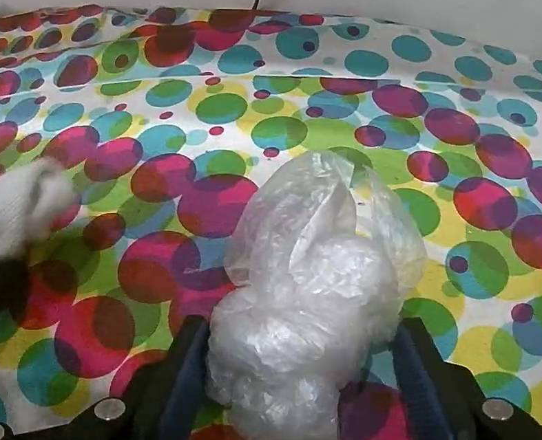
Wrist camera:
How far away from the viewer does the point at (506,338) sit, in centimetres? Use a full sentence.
The point at (506,338) sits 12 centimetres from the camera.

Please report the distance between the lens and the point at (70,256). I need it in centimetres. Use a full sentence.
The distance between the lens and the point at (70,256) is 15 centimetres.

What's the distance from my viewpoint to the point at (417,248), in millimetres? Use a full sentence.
The point at (417,248) lies at roughly 117 millimetres from the camera.

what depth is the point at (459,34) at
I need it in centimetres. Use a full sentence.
The point at (459,34) appears at a camera distance of 24 centimetres.

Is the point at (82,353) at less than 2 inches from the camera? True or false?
false

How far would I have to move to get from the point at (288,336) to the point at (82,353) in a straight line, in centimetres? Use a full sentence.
Going straight from the point at (288,336) to the point at (82,353) covers 8 centimetres.

